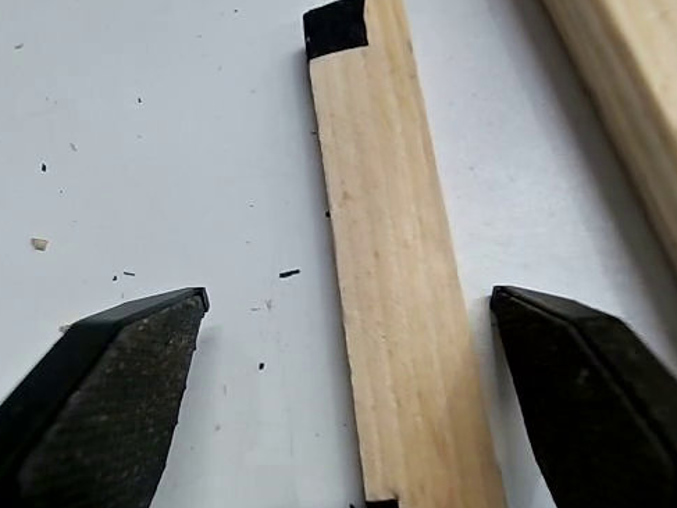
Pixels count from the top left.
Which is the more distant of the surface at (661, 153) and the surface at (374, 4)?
the surface at (374, 4)

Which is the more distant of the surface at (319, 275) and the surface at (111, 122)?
the surface at (111, 122)

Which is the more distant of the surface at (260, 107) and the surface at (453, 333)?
the surface at (260, 107)

